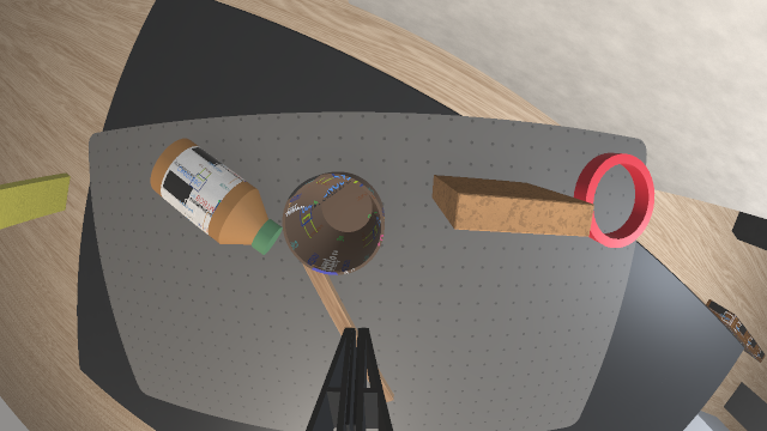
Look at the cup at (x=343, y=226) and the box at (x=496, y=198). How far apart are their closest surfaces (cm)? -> 4.1 centimetres
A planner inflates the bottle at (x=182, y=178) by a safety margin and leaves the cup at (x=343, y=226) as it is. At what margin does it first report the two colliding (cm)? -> 2.3 centimetres
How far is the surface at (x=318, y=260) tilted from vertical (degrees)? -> 2°
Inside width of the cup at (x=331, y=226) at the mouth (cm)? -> 6.8 centimetres
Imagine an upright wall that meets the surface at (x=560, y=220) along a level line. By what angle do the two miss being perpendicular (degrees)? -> 0°
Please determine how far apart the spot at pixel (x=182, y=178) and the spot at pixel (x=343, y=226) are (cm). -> 15.0 centimetres
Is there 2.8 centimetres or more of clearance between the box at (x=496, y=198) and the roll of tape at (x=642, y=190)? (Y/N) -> Y
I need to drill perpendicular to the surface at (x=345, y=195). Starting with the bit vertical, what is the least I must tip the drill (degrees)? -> 0°
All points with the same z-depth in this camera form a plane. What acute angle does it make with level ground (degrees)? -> 12°
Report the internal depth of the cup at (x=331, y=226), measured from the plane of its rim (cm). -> 7.2 centimetres
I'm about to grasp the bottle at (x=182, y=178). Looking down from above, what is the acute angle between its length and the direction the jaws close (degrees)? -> 34°
